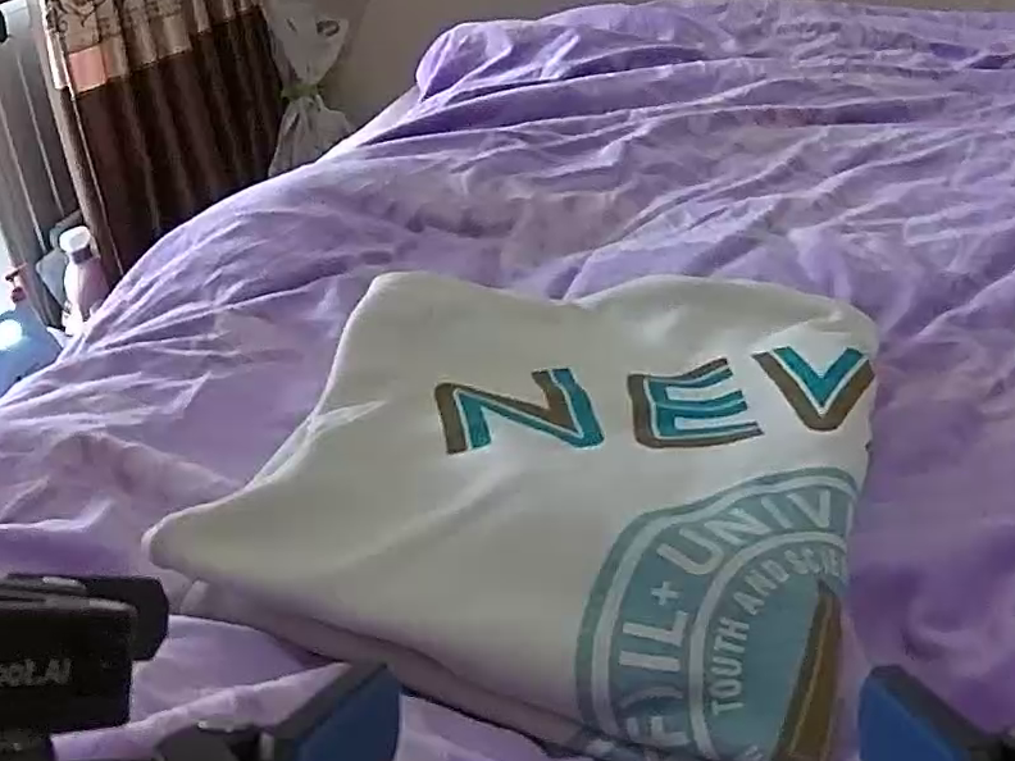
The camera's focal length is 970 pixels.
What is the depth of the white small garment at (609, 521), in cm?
34.9
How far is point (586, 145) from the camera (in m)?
0.77
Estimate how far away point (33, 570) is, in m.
0.32
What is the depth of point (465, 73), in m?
1.01
